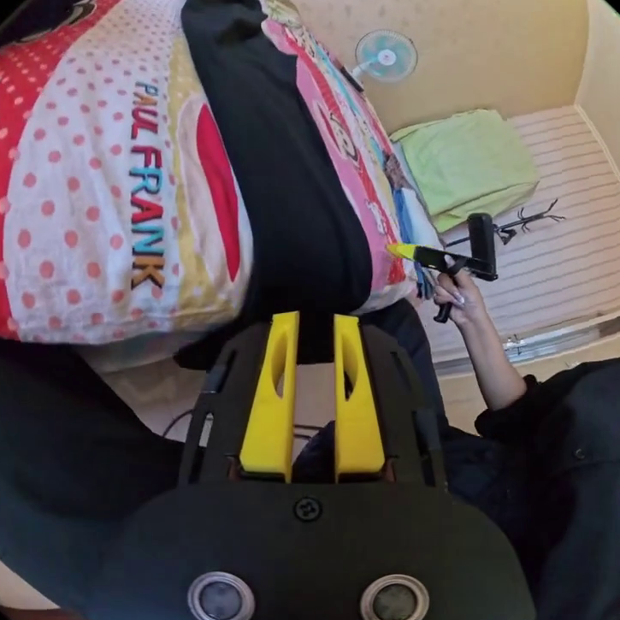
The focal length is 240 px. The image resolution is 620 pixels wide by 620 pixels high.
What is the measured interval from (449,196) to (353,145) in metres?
1.628

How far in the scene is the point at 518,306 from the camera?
1762 mm

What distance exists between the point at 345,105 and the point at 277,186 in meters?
0.694

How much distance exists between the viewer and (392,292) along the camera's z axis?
0.458 metres

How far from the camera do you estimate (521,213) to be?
1532mm

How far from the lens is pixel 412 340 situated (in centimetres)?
47.2

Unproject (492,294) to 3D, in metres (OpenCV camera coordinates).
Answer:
(1.747, -0.168, 1.917)

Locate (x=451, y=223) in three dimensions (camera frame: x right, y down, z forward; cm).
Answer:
(124.2, -77.7, 183.2)

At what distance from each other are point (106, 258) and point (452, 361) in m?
1.963

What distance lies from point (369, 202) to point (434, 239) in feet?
1.152

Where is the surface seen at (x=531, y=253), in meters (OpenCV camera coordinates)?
(2.010, -0.547, 1.595)

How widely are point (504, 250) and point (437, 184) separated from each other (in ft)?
2.898

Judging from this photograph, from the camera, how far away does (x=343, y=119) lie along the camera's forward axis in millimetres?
543

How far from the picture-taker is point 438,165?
1664mm

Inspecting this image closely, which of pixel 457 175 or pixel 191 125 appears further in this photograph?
pixel 457 175

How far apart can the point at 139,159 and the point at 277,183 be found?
0.127 meters

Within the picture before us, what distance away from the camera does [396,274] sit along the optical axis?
460mm

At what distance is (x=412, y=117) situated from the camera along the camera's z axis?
5.269 feet

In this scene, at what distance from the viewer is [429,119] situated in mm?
1613
